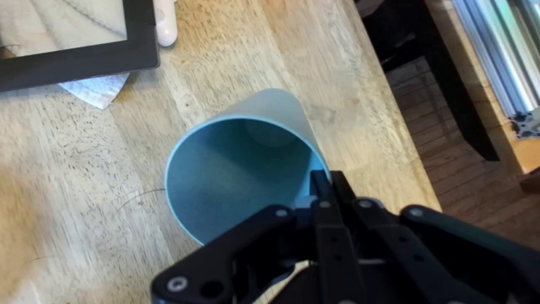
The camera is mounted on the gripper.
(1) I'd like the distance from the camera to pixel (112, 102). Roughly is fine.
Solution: About 32cm
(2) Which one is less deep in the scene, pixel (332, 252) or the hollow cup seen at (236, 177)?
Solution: Pixel (332, 252)
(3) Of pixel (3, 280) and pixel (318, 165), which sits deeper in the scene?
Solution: Pixel (3, 280)
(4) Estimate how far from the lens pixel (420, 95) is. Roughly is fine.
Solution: About 137cm
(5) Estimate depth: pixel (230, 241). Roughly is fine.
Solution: About 10cm
